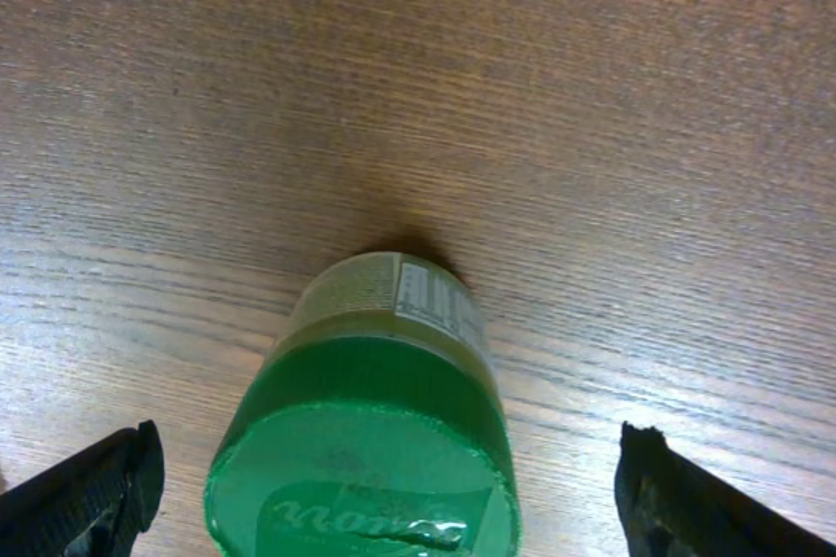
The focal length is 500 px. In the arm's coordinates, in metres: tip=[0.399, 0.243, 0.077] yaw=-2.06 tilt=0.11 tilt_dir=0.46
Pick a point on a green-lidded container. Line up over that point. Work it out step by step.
Green-lidded container: at (361, 471)
Where the gripper would land: (375, 461)
Error right in the image ≈ -0.002 m
Error up in the image ≈ -0.002 m
Image right, in the arm's axes = (cos(yaw), sin(yaw)) = (cos(-2.06), sin(-2.06)) = (-0.470, -0.883)
Image up, in the arm's axes = (-sin(yaw), cos(yaw)) = (0.883, -0.470)
Move = error right × image right + error up × image up = -0.002 × (-0.470, -0.883) + (-0.002) × (0.883, -0.470) = (-0.001, 0.003) m
New position = tip + move = (0.399, 0.243) + (-0.001, 0.003) = (0.398, 0.246) m
Distance to move = √((-0.001)² + 0.003²) = 0.003 m
Lined up to begin with (within 0.02 m)? 0.003 < 0.02, so yes
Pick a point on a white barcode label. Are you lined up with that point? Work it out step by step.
White barcode label: at (434, 302)
Where the gripper would land: (375, 461)
Error right in the image ≈ 0.011 m
Error up in the image ≈ 0.013 m
Image right, in the arm's axes = (cos(yaw), sin(yaw)) = (cos(-2.06), sin(-2.06)) = (-0.470, -0.883)
Image up, in the arm's axes = (-sin(yaw), cos(yaw)) = (0.883, -0.470)
Move = error right × image right + error up × image up = 0.011 × (-0.470, -0.883) + 0.013 × (0.883, -0.470) = (0.006, -0.016) m
New position = tip + move = (0.399, 0.243) + (0.006, -0.016) = (0.405, 0.227) m
Distance to move = √(0.006² + (-0.016)²) = 0.017 m
Lined up (within 0.02 m)? 0.017 < 0.02, so yes
